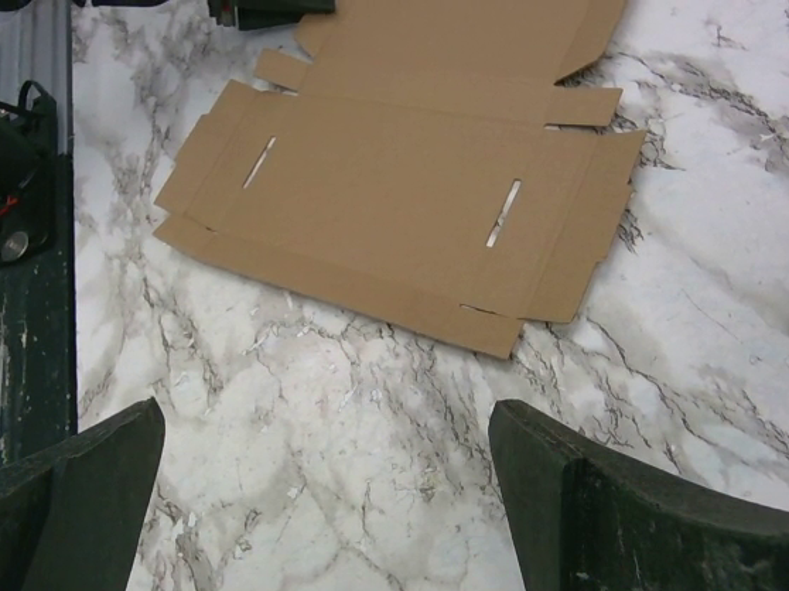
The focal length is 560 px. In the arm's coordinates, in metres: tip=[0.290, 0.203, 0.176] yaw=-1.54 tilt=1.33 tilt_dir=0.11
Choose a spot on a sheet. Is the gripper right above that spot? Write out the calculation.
Sheet: pixel (392, 185)
Where the gripper would land: (435, 501)
Error right in the image ≈ -0.013 m
Error up in the image ≈ 0.207 m
Image right, in the arm's axes = (cos(yaw), sin(yaw)) = (cos(-1.54), sin(-1.54)) = (0.031, -1.000)
Image up, in the arm's axes = (-sin(yaw), cos(yaw)) = (1.000, 0.031)
Move = error right × image right + error up × image up = -0.013 × (0.031, -1.000) + 0.207 × (1.000, 0.031) = (0.207, 0.019) m
Target = tip + move = (0.290, 0.203) + (0.207, 0.019) = (0.497, 0.222) m
Distance to move = √(0.207² + 0.019²) = 0.208 m
Lined up (within 0.02 m)? 0.208 ≥ 0.02, so no
